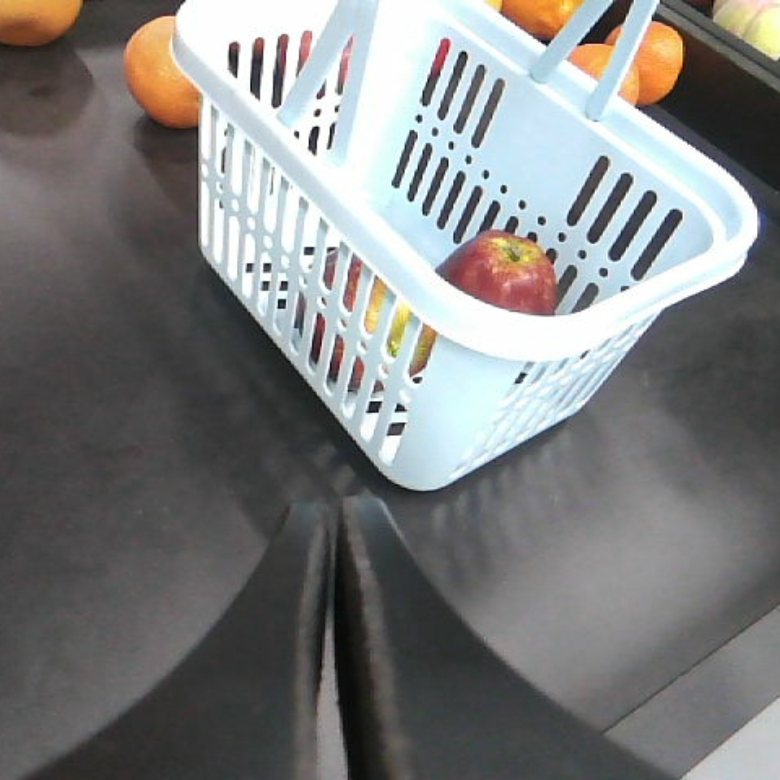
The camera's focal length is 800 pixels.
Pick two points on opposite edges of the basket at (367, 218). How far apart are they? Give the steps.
Actual size: about 24.7 cm
Endpoints: (227, 285), (619, 98)
Apparent size = sqrt((619 - 227)^2 + (285 - 98)^2) = 434 px
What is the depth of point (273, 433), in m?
0.452
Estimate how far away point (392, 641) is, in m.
0.079
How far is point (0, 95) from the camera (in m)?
0.623
